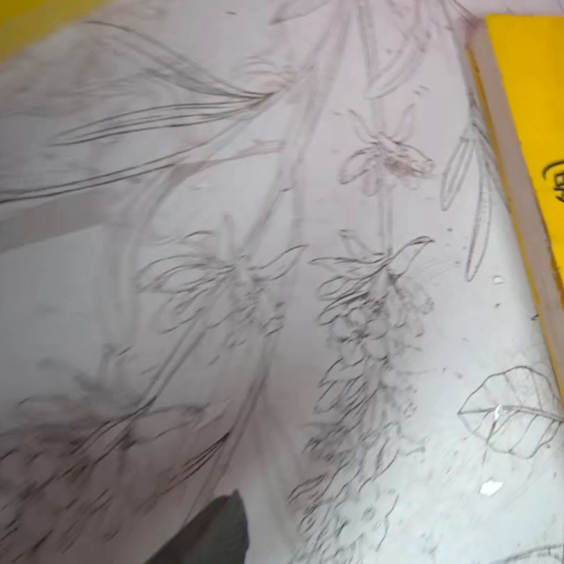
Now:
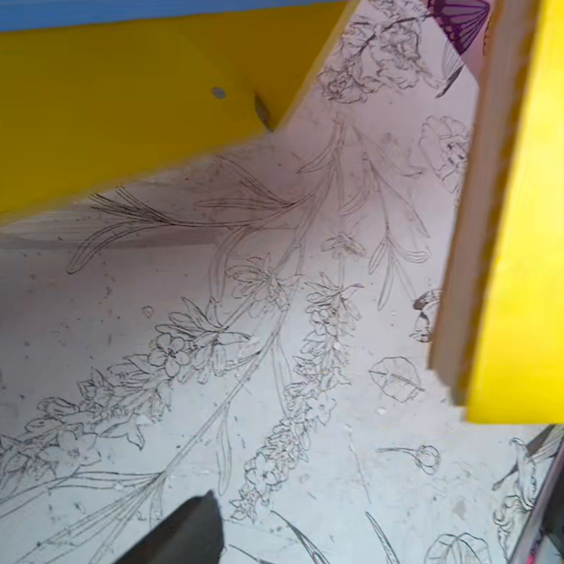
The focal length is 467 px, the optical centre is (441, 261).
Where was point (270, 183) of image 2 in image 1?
[215, 57]
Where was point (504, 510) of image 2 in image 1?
out of view
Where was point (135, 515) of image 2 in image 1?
out of view
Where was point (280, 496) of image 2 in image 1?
out of view
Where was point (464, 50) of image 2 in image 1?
out of view
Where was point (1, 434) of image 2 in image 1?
out of view
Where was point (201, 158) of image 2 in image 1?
[52, 32]
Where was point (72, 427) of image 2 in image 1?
out of view
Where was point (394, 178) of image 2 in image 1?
out of view
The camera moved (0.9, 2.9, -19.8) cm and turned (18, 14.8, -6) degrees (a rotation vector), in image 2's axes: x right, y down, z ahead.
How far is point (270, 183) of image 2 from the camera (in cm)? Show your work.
Match in image 1: (215, 57)
Lens distortion: small, but non-square pixels can throw off triangulation
Depth by eye: about 36.0 cm
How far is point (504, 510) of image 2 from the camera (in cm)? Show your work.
Match in image 1: out of view, so can't triangulate
Depth by eye: about 37.2 cm
